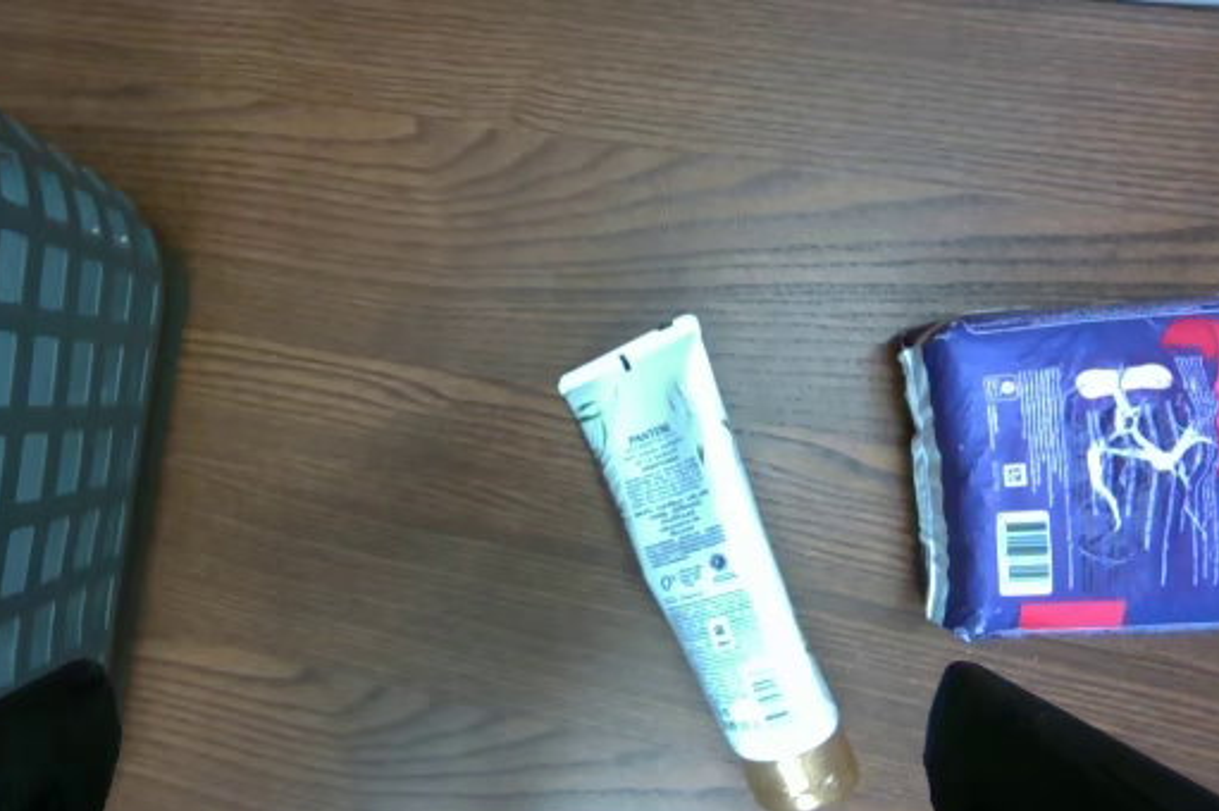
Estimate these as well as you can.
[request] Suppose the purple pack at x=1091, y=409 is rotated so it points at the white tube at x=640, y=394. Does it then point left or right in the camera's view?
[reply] left
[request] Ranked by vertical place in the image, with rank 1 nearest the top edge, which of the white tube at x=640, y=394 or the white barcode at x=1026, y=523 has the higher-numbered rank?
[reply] the white barcode
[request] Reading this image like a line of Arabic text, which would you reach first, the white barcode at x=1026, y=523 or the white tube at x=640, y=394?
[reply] the white barcode
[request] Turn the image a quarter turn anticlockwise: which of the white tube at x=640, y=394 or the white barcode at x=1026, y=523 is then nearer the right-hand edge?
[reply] the white barcode
